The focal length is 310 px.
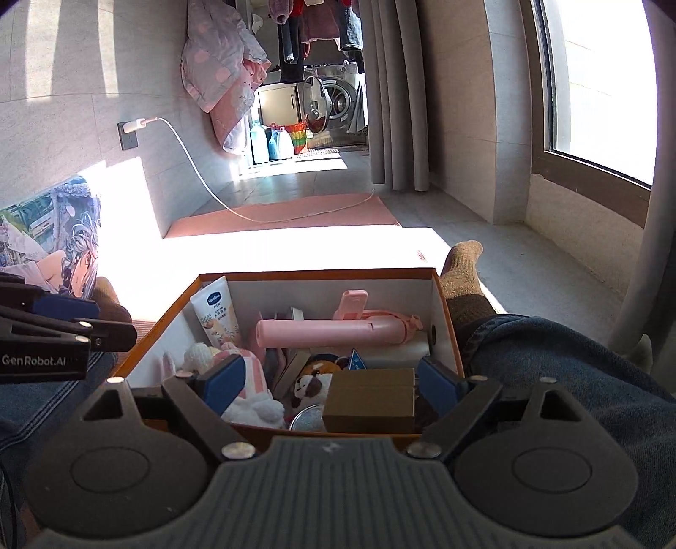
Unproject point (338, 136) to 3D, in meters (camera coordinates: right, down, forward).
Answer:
(0.054, -1.369, 2.712)

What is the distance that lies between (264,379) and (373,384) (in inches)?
4.64

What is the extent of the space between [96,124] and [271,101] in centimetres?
254.3

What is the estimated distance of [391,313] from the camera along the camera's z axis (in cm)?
36.0

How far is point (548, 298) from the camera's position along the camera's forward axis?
1.494ft

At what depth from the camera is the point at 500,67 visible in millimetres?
557

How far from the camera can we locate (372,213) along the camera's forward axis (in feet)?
2.877

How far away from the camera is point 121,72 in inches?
24.43

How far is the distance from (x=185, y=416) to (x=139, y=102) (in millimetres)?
1096

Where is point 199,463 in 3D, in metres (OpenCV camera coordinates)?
(-0.026, 0.035, 0.050)

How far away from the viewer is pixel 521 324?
235 mm

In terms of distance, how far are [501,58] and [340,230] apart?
0.628 metres

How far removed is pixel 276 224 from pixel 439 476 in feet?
2.894

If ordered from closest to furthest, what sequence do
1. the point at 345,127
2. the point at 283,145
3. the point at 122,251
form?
the point at 122,251 < the point at 283,145 < the point at 345,127

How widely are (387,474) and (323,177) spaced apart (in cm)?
154.3

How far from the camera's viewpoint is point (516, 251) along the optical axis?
61.2 cm

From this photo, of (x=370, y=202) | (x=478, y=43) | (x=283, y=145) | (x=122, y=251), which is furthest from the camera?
(x=283, y=145)

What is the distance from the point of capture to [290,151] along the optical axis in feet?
7.849

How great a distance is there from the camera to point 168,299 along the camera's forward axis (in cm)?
58.1

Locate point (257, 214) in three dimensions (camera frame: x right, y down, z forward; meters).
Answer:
(-0.230, -0.215, 0.940)

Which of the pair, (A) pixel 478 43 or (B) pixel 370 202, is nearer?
(A) pixel 478 43

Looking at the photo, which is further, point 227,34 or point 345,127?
point 345,127

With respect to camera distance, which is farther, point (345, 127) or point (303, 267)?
point (345, 127)
